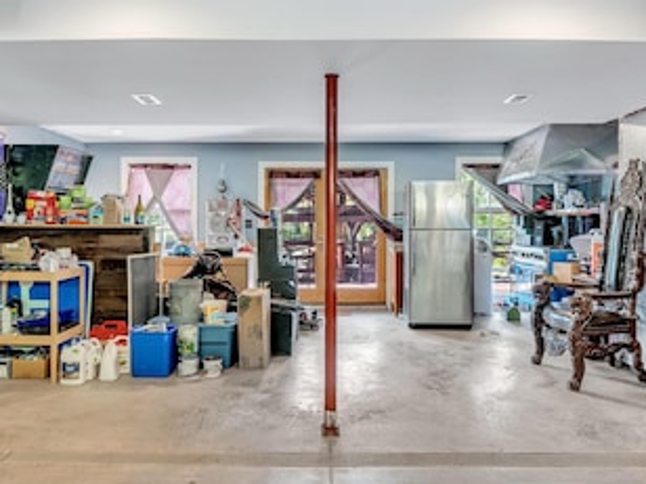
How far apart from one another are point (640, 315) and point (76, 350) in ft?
16.0

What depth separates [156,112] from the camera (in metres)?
5.05

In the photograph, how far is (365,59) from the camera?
134 inches

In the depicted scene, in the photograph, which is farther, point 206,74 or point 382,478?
point 206,74

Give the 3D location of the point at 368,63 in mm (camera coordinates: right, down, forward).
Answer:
(288, -1155, 3486)

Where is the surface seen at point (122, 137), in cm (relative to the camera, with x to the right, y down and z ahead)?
(-292, -154, 789)

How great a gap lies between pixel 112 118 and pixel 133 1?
2.56m

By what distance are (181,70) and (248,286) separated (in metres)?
3.24

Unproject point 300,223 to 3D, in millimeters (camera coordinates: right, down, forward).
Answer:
(-354, -316, 8648)

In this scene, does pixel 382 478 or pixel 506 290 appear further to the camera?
pixel 506 290

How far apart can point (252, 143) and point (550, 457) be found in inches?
251

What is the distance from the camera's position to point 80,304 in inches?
201

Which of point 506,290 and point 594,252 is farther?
point 506,290

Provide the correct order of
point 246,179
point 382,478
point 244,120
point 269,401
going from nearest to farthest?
point 382,478, point 269,401, point 244,120, point 246,179

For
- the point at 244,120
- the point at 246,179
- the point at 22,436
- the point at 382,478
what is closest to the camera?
the point at 382,478

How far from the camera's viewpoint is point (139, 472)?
293cm

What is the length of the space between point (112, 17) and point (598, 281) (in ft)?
14.7

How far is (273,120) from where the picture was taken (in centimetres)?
548

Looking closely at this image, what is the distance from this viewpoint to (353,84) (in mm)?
4015

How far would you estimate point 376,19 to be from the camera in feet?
9.86

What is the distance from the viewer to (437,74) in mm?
3748

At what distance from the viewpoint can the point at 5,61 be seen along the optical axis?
3.40 metres

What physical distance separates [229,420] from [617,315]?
131 inches
